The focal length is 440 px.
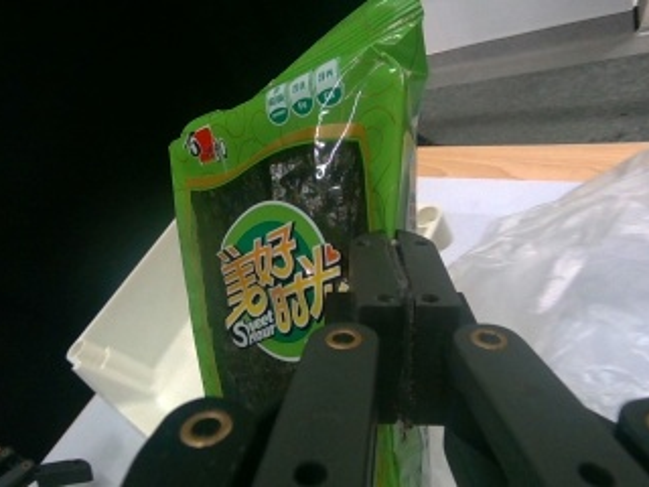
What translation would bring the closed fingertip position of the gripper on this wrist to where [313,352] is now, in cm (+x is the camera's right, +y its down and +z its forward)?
(-1.8, 1.0, -4.3)

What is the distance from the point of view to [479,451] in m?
0.063

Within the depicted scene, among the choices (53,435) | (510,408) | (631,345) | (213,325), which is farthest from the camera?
(53,435)

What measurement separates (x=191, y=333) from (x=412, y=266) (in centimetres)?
39.9

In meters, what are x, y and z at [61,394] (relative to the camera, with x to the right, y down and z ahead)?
(-0.628, 0.363, 1.093)

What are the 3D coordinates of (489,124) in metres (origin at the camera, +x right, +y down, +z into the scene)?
(0.551, -0.395, 1.432)

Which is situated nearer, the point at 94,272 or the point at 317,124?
the point at 317,124

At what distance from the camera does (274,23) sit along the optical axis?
138.2 cm

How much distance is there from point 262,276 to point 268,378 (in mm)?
36

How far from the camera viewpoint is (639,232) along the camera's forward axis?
0.705 feet

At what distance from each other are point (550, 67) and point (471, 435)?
169.3 centimetres

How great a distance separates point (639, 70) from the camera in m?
1.230

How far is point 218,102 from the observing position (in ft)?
4.309

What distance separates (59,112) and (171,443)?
1.185m

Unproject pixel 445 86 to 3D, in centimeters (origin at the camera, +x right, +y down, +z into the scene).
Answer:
(48.0, -62.4, 171.9)

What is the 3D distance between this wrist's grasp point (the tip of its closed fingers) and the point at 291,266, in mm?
40

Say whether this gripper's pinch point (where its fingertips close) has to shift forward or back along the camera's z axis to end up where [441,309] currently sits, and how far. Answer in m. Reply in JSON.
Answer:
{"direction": "back", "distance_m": 0.034}

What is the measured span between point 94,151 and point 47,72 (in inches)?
7.41

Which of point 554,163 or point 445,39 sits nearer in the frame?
point 554,163

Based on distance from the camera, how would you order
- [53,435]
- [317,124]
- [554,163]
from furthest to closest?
1. [53,435]
2. [554,163]
3. [317,124]

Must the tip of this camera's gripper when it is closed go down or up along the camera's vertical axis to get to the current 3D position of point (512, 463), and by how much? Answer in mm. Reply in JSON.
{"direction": "down", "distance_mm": 20}

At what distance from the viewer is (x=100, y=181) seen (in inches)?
43.89

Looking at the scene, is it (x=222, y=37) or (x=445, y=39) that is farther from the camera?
(x=445, y=39)

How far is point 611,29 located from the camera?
55.45 inches

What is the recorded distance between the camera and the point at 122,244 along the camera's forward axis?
116.5 cm

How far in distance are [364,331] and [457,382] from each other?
17 millimetres

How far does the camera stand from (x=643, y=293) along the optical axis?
0.243 metres
